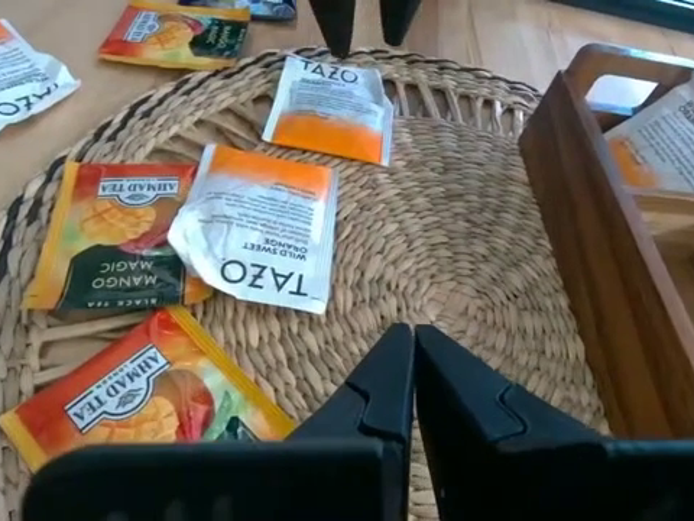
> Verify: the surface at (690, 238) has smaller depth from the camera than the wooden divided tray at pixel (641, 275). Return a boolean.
False
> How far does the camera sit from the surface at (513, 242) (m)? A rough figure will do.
Around 0.23 m
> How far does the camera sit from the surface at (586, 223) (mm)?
Around 212 mm
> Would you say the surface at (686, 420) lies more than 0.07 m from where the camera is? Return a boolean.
True
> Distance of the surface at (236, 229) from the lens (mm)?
Around 201 mm
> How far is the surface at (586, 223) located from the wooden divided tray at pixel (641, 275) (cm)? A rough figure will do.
Around 4 cm
